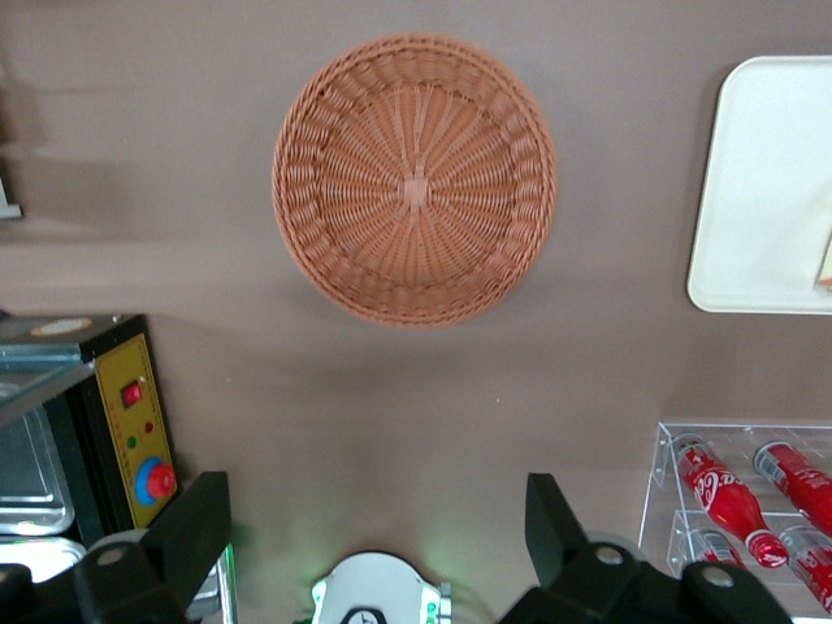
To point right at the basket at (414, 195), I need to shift zero inches to the right and five inches up.
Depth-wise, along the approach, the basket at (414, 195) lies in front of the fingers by sixteen inches.
